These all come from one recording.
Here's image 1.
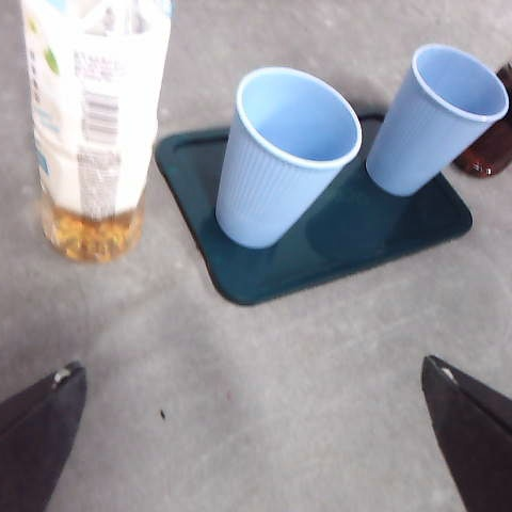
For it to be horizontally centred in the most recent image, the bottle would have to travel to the right.
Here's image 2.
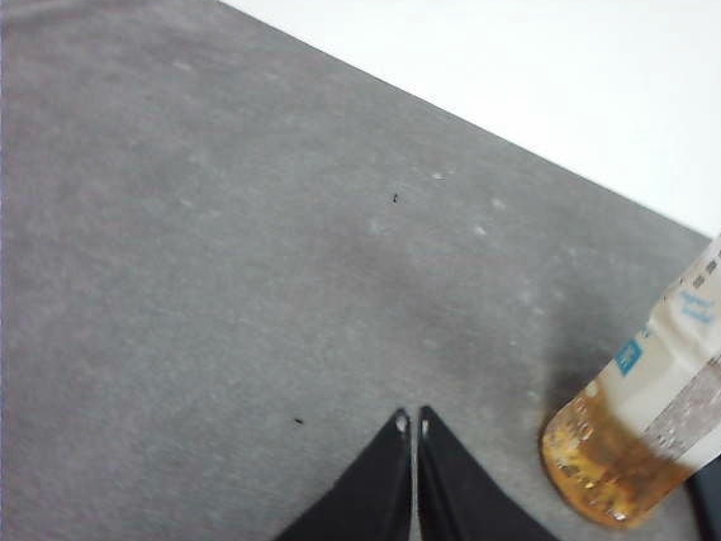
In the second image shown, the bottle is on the right.
